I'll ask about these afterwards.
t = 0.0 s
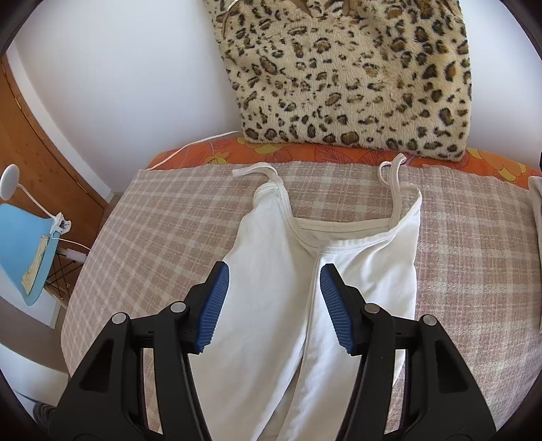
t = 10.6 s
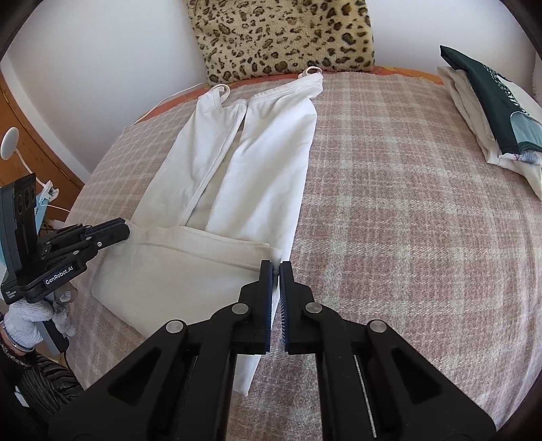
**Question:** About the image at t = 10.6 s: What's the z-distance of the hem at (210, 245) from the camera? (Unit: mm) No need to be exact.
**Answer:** 143 millimetres

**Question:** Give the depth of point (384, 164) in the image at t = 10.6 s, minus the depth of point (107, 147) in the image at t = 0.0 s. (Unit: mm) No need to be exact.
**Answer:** -561 millimetres

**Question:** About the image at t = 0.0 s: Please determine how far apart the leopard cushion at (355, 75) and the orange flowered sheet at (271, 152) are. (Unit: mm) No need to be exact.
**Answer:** 176 millimetres

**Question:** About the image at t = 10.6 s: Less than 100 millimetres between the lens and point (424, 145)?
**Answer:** no

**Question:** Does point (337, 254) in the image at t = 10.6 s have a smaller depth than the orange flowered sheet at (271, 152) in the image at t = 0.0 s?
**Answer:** yes

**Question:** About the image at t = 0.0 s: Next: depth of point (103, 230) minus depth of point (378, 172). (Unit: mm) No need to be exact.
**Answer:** 174 millimetres

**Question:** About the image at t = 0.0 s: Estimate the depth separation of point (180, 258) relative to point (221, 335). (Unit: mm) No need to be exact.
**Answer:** 84 millimetres

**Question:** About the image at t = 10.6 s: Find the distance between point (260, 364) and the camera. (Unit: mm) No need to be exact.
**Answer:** 108 millimetres

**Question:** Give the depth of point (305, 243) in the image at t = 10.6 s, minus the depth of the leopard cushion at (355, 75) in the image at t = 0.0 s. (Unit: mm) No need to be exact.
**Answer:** -55 millimetres

